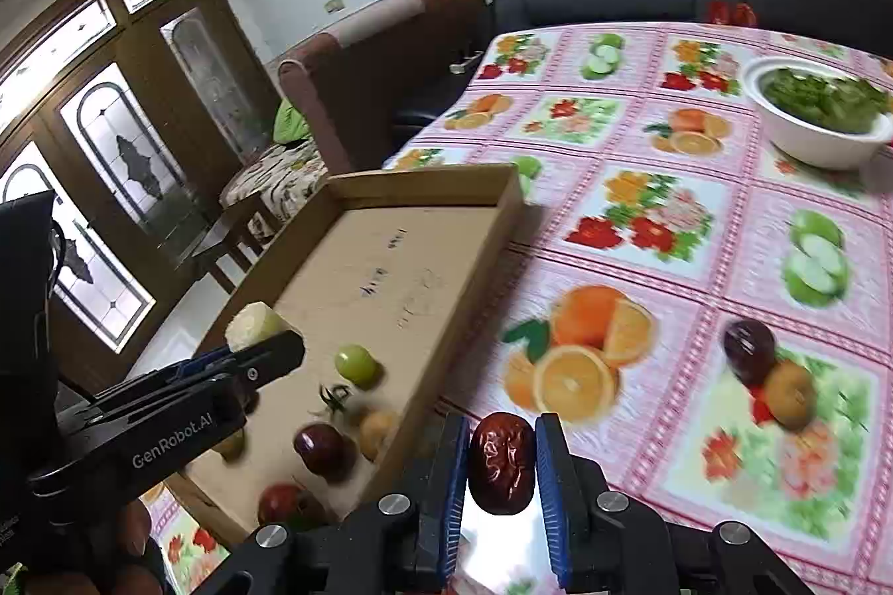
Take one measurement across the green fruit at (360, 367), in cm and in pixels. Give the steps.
Physical size ≈ 2.8 cm
Opposite edges: (337, 350), (375, 378)
Size in pixels = √((375 − 337)² + (378 − 350)²) = 47 px
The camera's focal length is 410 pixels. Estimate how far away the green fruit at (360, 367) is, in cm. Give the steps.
Depth = focal length × physical size / size in pixels = 410 × 2.8 / 47 = 24.4 cm
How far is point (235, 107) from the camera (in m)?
2.319
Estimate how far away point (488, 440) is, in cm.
12.1
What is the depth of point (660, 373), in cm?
19.3
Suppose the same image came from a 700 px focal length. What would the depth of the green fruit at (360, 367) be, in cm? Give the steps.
Depth = focal length × physical size / size in pixels = 700 × 2.8 / 47 = 41.7 cm
